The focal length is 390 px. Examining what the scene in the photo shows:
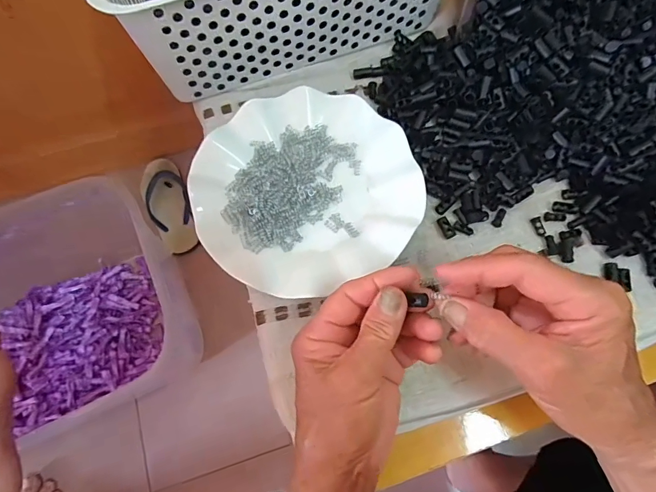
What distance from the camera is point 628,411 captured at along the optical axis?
7.47 inches

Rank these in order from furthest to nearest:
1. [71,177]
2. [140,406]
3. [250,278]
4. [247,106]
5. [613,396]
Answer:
[71,177], [140,406], [247,106], [250,278], [613,396]

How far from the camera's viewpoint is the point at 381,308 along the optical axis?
0.780 ft

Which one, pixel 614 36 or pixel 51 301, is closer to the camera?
pixel 614 36

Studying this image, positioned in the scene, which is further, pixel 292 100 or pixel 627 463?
pixel 292 100

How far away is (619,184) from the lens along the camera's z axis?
1.014ft

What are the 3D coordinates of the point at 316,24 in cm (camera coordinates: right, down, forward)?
(-1.0, -19.1, 33.2)

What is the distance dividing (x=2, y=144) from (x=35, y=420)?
51.1cm

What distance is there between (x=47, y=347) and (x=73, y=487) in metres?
0.287

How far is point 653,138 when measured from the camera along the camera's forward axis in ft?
0.998

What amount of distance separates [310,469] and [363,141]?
0.254m

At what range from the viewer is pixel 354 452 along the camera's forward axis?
21.3 cm

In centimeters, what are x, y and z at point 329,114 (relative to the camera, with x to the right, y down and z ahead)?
(0.2, -11.9, 34.7)

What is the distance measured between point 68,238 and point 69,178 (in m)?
0.131

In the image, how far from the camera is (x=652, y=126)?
0.307 meters

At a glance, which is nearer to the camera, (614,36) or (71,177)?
(614,36)

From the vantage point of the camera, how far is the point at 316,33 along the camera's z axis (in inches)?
13.48

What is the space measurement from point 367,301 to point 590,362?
0.395ft

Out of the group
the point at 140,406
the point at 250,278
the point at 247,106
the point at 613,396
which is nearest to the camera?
the point at 613,396

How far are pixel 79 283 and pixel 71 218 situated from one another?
0.514 feet

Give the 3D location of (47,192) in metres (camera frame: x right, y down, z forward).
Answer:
(-0.589, -0.112, 0.809)

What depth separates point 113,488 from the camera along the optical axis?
0.816 metres

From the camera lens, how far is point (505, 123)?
34.4 cm
